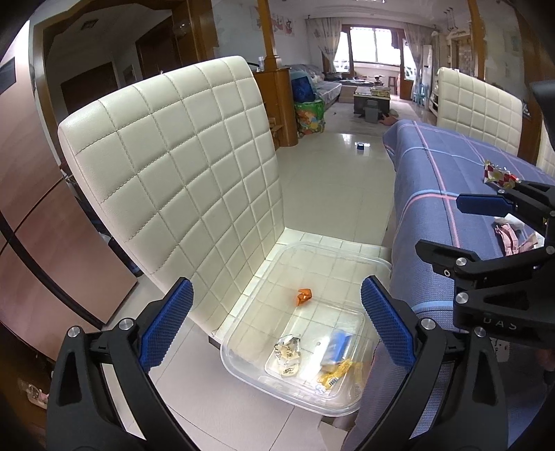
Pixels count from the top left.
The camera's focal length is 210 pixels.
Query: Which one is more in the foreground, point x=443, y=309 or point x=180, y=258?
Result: point x=443, y=309
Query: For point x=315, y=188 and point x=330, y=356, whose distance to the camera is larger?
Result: point x=315, y=188
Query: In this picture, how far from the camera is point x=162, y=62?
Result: 207.2 cm
